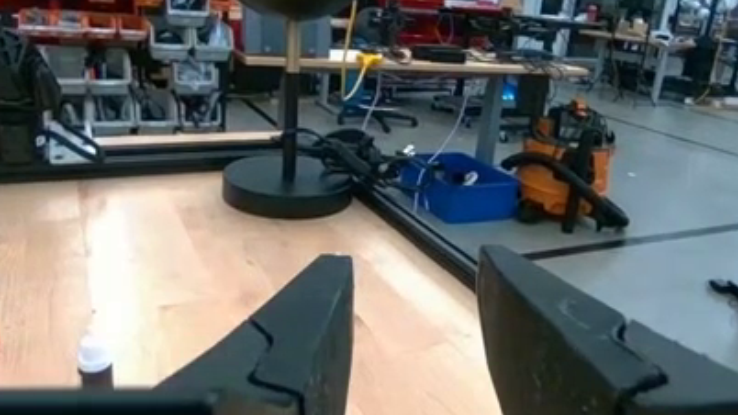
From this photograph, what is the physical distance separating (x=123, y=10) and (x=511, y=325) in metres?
2.578

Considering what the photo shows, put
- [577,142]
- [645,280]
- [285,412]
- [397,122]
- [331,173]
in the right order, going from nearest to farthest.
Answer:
[285,412] → [331,173] → [645,280] → [577,142] → [397,122]

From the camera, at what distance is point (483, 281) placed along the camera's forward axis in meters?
0.102

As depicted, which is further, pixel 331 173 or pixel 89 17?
pixel 89 17

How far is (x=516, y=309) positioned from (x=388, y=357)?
352 mm

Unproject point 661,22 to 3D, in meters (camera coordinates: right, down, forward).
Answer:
(2.581, -1.629, 5.152)

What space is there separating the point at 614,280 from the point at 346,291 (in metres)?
2.583

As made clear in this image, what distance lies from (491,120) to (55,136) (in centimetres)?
275.4

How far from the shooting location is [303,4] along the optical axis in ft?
1.958

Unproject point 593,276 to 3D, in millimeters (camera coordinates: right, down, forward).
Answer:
(914, 277, 2454)

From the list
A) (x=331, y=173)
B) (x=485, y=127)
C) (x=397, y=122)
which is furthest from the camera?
(x=397, y=122)

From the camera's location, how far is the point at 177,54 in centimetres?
229.8

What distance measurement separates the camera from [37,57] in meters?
0.645

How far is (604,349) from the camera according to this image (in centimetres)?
6.8

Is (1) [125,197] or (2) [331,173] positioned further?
(2) [331,173]

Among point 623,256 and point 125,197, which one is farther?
point 623,256

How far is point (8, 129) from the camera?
654 millimetres

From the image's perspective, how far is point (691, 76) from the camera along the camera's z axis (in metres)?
5.218

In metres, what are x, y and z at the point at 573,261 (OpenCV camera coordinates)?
(0.871, 0.227, 2.567)

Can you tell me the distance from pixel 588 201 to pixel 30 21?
2515 mm

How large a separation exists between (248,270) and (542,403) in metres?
0.466

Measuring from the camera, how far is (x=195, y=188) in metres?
0.712

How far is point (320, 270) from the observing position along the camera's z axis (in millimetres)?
93
